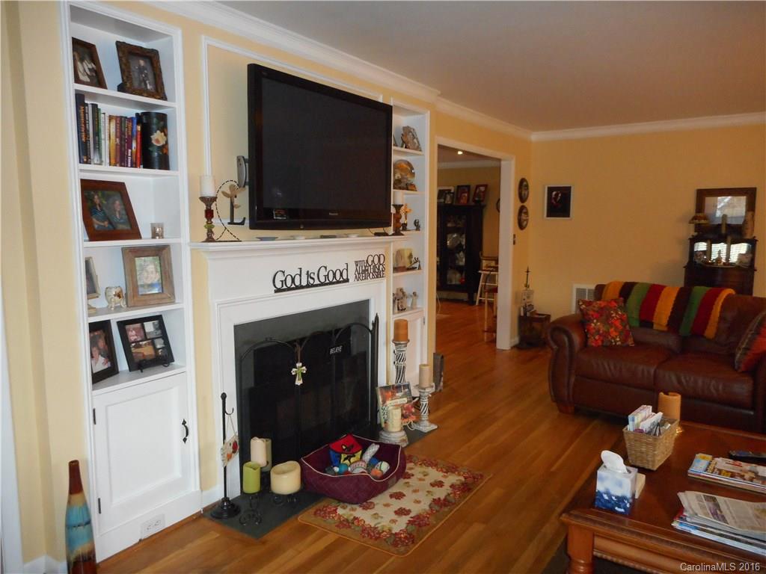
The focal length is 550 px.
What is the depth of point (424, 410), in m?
3.803
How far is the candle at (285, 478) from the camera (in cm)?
290.1
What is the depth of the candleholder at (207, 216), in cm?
259.0
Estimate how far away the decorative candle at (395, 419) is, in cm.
357.5
